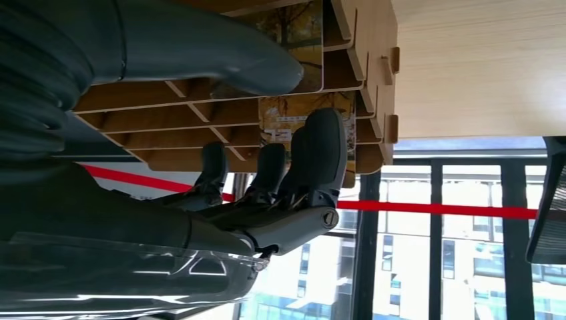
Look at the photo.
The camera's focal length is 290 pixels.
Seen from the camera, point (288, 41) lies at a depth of 0.15 m.
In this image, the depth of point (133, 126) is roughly 0.25 m.
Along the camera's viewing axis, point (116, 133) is 0.25 m out.
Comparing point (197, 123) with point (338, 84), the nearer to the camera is point (338, 84).
